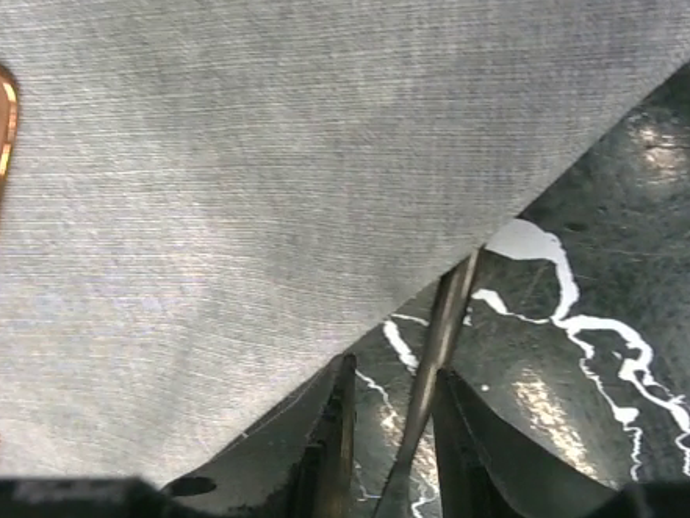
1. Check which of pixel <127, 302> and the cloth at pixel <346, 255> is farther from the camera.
Pixel <127, 302>.
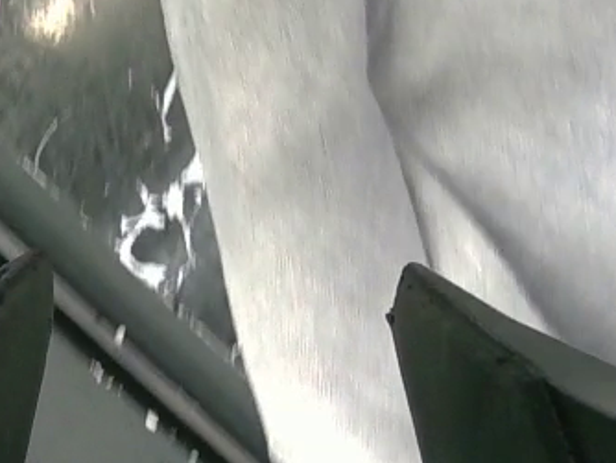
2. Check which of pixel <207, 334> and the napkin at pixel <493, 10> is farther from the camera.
Pixel <207, 334>.
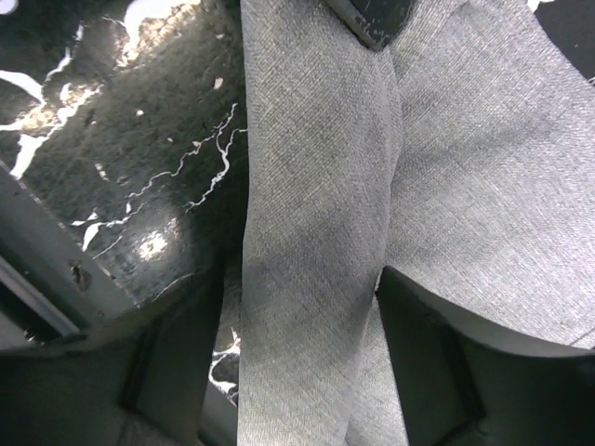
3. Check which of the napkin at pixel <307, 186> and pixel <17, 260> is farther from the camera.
Pixel <17, 260>.
